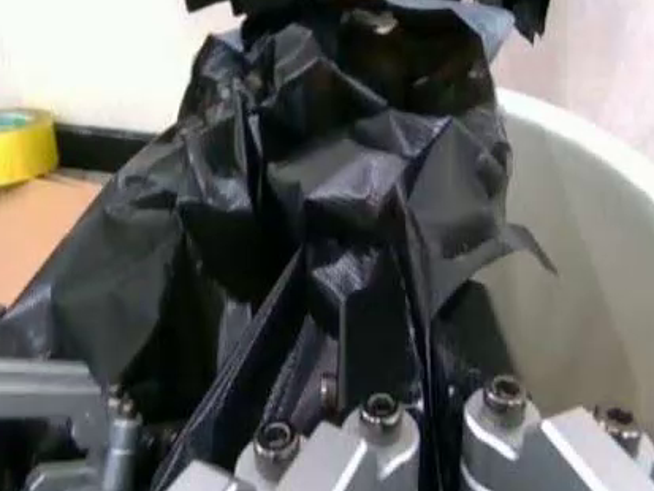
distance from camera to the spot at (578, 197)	0.216 meters
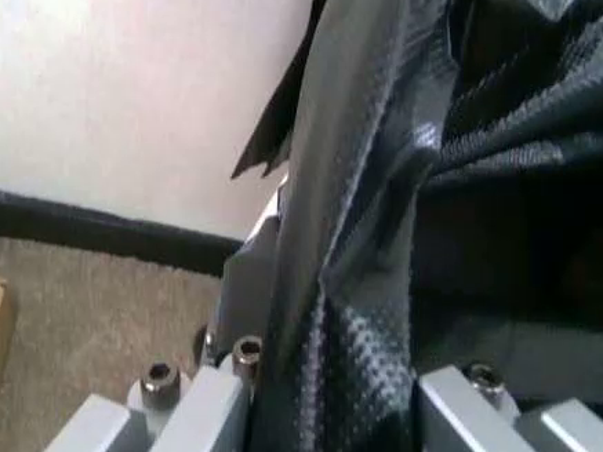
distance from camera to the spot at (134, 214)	0.474 meters
